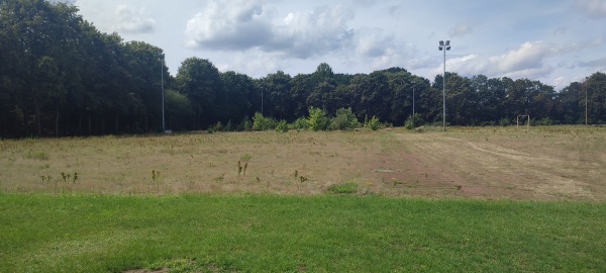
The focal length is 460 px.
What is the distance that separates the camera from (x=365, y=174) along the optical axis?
55.1 ft

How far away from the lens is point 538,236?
6.93 m

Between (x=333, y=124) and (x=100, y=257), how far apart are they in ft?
203

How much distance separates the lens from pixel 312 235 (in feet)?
21.9

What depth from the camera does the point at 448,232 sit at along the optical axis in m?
7.04

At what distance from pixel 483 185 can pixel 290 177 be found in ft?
20.1

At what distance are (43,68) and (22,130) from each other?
1160 centimetres

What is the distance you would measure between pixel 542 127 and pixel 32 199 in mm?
65799

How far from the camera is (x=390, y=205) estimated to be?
9.25 metres

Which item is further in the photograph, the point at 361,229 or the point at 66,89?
the point at 66,89

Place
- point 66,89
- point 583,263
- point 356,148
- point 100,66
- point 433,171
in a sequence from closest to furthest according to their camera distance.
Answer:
point 583,263
point 433,171
point 356,148
point 66,89
point 100,66

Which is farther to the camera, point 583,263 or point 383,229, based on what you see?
point 383,229

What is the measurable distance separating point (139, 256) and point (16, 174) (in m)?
11.9

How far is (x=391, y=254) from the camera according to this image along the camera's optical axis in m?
5.90

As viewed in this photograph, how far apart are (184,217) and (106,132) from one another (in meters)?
56.0

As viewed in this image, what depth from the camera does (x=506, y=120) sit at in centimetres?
7856

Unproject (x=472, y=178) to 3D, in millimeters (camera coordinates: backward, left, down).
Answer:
(-15680, -5786, 1434)

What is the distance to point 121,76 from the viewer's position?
54500 millimetres

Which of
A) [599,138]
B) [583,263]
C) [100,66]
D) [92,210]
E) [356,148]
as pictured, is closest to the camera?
[583,263]

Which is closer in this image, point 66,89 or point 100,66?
point 66,89

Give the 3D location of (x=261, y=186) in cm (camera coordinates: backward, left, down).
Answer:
(-1307, 120, 143)

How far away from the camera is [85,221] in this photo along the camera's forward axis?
7516mm

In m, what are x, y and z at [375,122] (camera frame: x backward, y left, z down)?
(-67.38, -10.61, -2.00)
